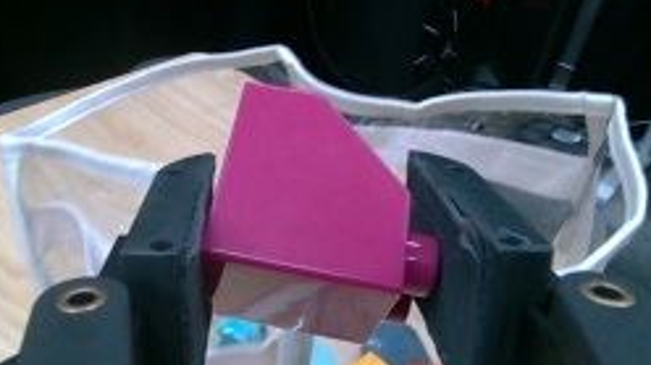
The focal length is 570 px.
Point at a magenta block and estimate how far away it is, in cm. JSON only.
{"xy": [305, 203], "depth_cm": 9.2}
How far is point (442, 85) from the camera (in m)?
1.956
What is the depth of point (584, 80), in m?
1.924
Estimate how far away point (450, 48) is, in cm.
195.4
